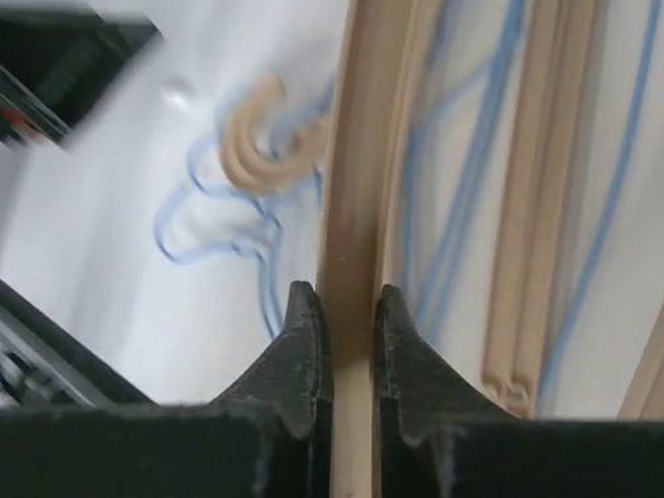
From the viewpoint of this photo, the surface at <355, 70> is 111 mm away.
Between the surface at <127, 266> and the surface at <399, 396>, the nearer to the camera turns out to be the surface at <399, 396>.
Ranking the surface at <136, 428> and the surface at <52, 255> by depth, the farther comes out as the surface at <52, 255>.
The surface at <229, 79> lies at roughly 489 mm from the camera.
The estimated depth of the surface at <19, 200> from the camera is 680 mm.
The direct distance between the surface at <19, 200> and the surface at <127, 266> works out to 236 mm.
